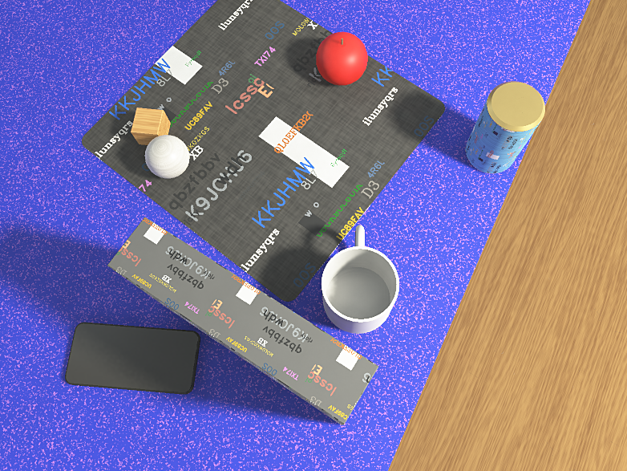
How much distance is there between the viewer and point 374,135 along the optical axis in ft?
2.57

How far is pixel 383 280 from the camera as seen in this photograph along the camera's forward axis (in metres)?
0.71

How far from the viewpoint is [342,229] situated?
2.430ft

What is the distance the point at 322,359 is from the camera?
1.661 ft

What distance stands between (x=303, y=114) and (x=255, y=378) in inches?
14.23

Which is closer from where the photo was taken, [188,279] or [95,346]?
[188,279]

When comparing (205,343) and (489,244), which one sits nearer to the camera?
(205,343)

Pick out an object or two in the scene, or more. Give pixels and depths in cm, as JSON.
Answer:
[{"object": "block", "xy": [149, 125], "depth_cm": 75.7}, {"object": "ball", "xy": [167, 156], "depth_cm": 72.3}, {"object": "mug", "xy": [359, 287], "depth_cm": 71.3}, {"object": "phone", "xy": [133, 358], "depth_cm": 69.1}]

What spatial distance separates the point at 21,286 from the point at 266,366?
406 mm

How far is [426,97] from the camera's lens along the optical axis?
798 mm

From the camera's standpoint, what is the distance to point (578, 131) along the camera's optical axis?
1.65 meters

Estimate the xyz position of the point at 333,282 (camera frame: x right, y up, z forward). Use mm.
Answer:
(25, -58, 716)

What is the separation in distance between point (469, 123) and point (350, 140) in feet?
0.54

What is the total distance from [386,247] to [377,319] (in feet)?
0.43

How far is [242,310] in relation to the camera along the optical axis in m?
0.52

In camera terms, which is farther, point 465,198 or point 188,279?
point 465,198

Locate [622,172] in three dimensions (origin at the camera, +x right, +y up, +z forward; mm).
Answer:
(868, 175, 1605)

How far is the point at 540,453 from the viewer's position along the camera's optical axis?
1.38m
